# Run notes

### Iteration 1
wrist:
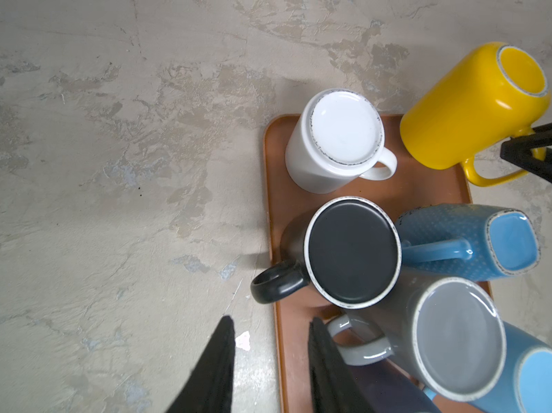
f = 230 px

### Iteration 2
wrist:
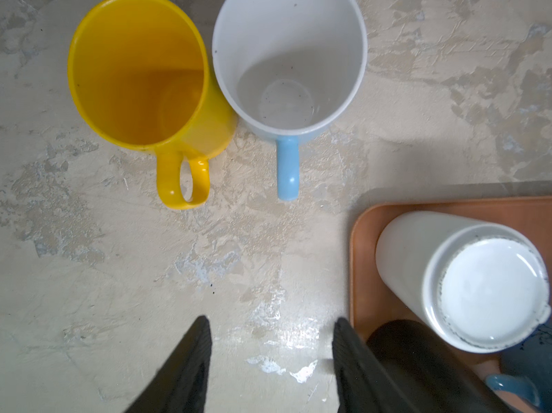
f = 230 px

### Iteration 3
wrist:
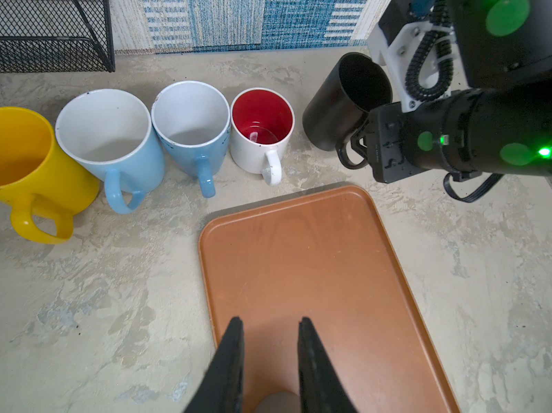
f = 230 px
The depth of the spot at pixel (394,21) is 0.20m.
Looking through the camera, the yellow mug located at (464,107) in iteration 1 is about 0.21m away.
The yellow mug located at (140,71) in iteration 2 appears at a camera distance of 0.18m.
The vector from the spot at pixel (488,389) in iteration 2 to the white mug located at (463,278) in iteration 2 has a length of 0.08m.
